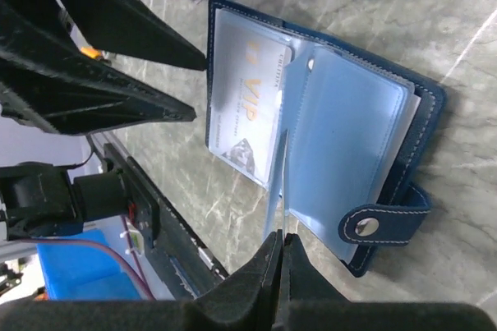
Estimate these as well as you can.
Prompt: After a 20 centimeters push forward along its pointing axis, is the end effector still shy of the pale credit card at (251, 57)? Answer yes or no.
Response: No.

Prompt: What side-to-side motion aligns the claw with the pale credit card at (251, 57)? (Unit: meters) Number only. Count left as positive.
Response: 0.021

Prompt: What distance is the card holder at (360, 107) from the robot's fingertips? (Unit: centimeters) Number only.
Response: 6.6

